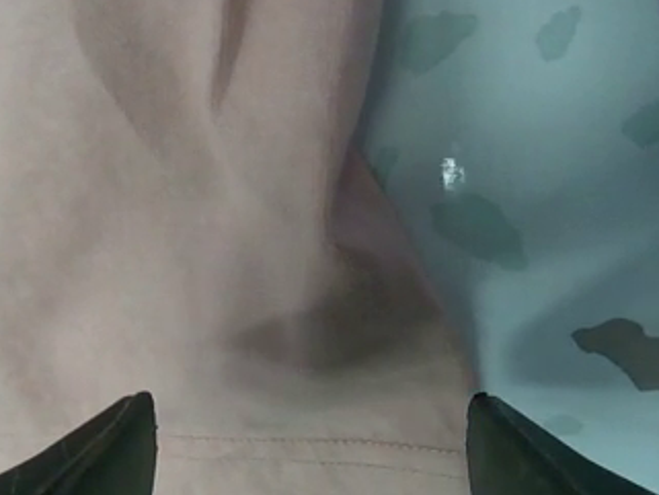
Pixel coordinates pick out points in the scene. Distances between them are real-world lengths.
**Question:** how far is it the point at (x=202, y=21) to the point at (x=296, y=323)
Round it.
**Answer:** 6 centimetres

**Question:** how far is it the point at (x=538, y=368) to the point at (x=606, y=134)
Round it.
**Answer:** 5 centimetres

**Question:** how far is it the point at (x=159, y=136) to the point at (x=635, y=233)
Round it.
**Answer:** 9 centimetres

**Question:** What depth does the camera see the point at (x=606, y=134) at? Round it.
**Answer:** 13 centimetres

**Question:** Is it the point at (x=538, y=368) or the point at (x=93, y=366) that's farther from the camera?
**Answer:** the point at (x=93, y=366)

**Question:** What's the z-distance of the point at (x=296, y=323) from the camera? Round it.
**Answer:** 16 centimetres

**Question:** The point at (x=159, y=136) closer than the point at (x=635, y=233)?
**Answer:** no

